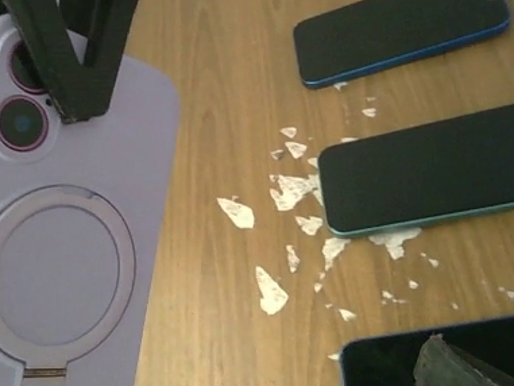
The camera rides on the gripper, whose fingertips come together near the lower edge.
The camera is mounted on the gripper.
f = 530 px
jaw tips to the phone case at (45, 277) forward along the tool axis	6.0 cm
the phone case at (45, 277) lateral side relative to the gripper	Left
